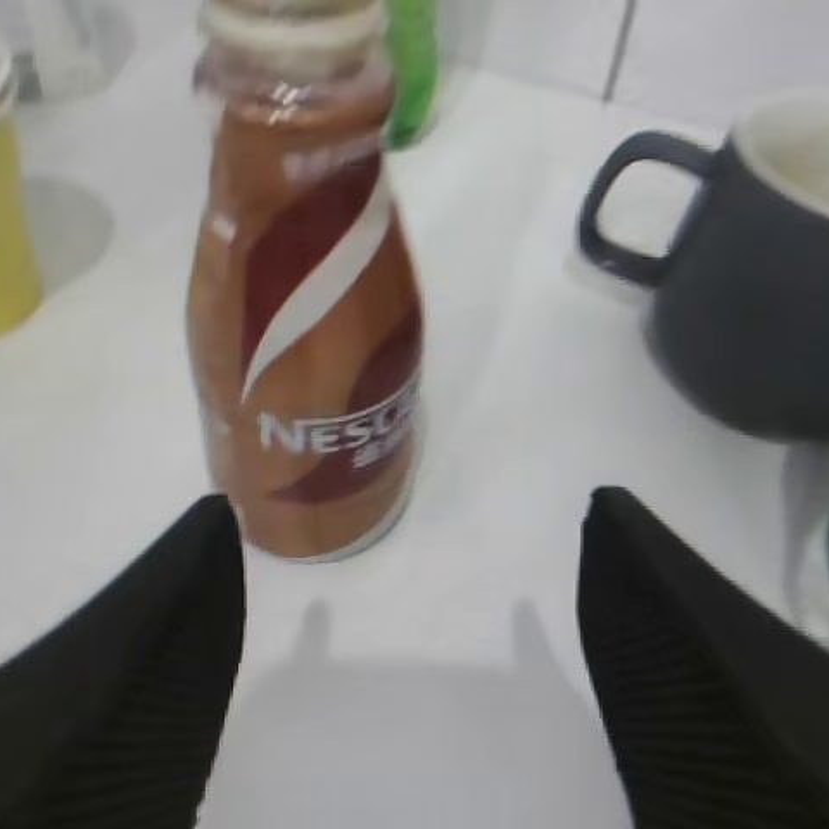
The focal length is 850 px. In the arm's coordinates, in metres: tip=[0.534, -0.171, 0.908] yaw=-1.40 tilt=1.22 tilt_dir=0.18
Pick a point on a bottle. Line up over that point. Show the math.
Bottle: at (304, 306)
Going straight down, the gripper lands at: (419, 766)
Gap right in the image ~ -0.018 m
Gap up in the image ~ 0.046 m
Image right, in the arm's axes = (cos(yaw), sin(yaw)) = (cos(-1.40), sin(-1.40)) = (0.170, -0.985)
Image up, in the arm's axes = (-sin(yaw), cos(yaw)) = (0.985, 0.170)
Move = gap right * image right + gap up * image up = -0.018 * (0.170, -0.985) + 0.046 * (0.985, 0.170) = (0.042, 0.026) m
New position = tip + move = (0.534, -0.171) + (0.042, 0.026) = (0.576, -0.145) m
Length of the move = sqrt(0.042**2 + 0.026**2) = 0.049 m
Lined up before moving (within 0.02 m)? 0.049 >= 0.02, so no
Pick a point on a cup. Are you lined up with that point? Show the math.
Cup: at (814, 277)
Going straight down, the gripper lands at: (419, 766)
Gap right in the image ~ 0.098 m
Gap up in the image ~ 0.096 m
Image right, in the arm's axes = (cos(yaw), sin(yaw)) = (cos(-1.40), sin(-1.40)) = (0.170, -0.985)
Image up, in the arm's axes = (-sin(yaw), cos(yaw)) = (0.985, 0.170)
Move = gap right * image right + gap up * image up = 0.098 * (0.170, -0.985) + 0.096 * (0.985, 0.170) = (0.111, -0.080) m
New position = tip + move = (0.534, -0.171) + (0.111, -0.080) = (0.645, -0.251) m
Length of the move = sqrt(0.111**2 + (-0.080)**2) = 0.137 m
Lined up (within 0.02 m)? 0.137 >= 0.02, so no
